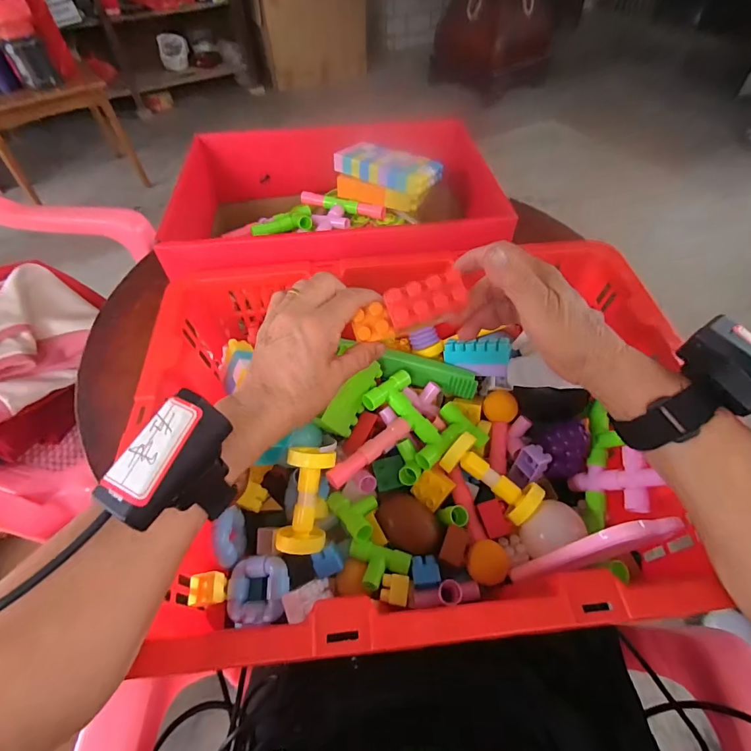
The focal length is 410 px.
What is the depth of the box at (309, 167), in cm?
56.1
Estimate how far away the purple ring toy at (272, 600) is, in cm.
36.9
